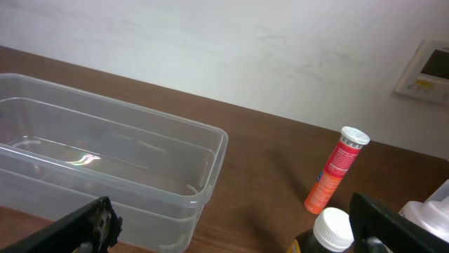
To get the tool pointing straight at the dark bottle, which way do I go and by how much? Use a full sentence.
To face the dark bottle head-on, the hand should translate 8.2 cm right and 8.4 cm down.
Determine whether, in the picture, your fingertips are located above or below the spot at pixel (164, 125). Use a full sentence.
The fingertips appear below the spot at pixel (164, 125) in the picture.
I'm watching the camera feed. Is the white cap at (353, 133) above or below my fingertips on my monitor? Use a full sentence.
In the photo, the white cap at (353, 133) is above the fingertips.
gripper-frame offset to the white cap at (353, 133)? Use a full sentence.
Using the gripper's own axes, the move from the fingertips to the white cap at (353, 133) is 16.0 cm right, 5.4 cm down and 18.0 cm forward.
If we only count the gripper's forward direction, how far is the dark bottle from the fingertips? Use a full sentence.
The remaining forward travel before the fingers are even with the dark bottle is 5.4 cm.
